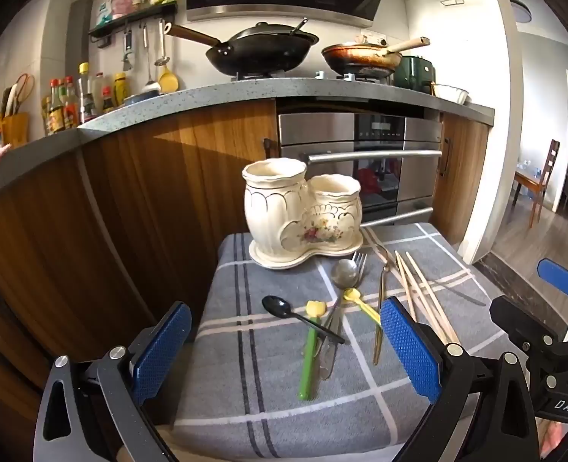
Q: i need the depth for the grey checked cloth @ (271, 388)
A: Its depth is about 7.8 in.
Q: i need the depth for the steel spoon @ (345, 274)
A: Its depth is about 12.2 in.
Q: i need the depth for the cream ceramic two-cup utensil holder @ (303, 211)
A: Its depth is about 11.9 in.
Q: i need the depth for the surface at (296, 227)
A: Its depth is about 12.1 in.
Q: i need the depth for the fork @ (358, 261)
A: Its depth is about 13.9 in.
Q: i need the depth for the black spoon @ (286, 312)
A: Its depth is about 11.0 in.
